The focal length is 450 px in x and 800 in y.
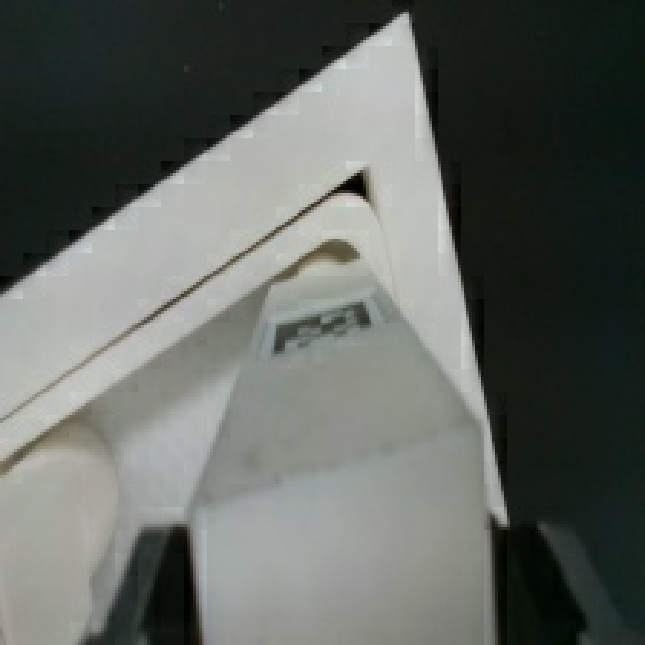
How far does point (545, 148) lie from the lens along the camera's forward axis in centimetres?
17.5

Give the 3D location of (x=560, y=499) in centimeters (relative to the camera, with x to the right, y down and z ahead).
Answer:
(9.5, 4.2, 18.7)

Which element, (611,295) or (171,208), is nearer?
(171,208)

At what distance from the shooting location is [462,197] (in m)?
0.175

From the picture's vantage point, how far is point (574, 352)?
18.2 centimetres

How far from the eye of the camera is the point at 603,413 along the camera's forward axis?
0.185 meters

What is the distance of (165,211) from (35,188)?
6.3 centimetres

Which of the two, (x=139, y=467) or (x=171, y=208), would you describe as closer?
(x=171, y=208)

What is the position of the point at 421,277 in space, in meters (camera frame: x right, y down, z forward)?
(0.031, -0.007, 0.150)

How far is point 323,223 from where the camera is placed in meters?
0.147

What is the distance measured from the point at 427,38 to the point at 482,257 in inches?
2.02

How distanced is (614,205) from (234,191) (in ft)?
0.476

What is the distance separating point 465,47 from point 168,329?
0.396 feet

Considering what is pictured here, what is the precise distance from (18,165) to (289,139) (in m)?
0.105

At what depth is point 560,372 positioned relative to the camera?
0.182 meters

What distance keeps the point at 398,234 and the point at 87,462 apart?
11.7 centimetres

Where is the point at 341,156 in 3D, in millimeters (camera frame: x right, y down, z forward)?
(4, -29, 145)

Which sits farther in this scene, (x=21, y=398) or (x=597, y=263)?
(x=597, y=263)

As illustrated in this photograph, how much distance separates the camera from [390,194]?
147 mm

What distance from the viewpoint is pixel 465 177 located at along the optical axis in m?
0.175

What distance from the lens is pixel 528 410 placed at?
0.183 metres
